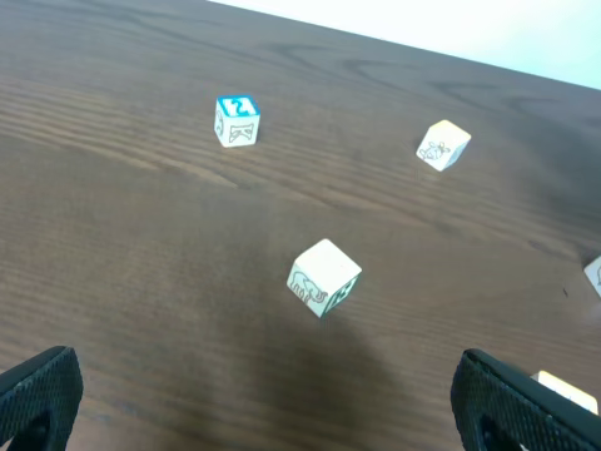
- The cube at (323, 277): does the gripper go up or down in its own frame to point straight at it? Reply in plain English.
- In the gripper's frame, pointing straight at the cube at (323, 277) requires the gripper to move down.
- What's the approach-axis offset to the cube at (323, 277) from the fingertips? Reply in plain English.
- Along the tool axis, the cube at (323, 277) sits beyond the tool tip by 0.127 m.
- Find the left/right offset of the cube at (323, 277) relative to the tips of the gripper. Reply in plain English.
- The sideways correction needed to align the end effector with the cube at (323, 277) is 0.035 m to the right.
